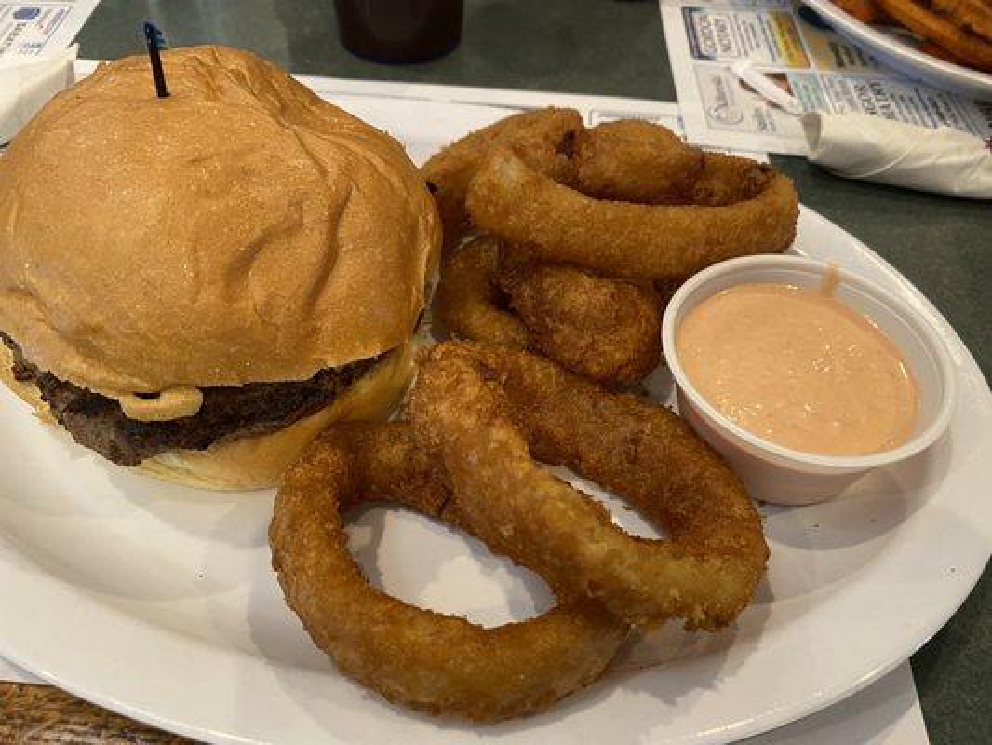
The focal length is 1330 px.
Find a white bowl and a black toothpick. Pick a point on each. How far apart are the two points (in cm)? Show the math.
White bowl: at (784, 460), depth ≈ 31.8 cm
Black toothpick: at (157, 58), depth ≈ 32.1 cm
Difference across the image ≈ 17.9 cm
Depth difference = 32.1 − 31.8 = 0.3 cm
Straight-line distance = √(difference across the image² + depth difference²) = √(17.9² + 0.3²) = 17.9 cm
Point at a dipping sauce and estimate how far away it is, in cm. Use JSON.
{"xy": [799, 369], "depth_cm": 33.1}
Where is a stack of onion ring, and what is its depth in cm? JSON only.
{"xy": [516, 526], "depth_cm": 29.5}
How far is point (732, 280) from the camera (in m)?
0.35
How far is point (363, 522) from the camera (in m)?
0.34
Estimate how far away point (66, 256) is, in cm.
30.6
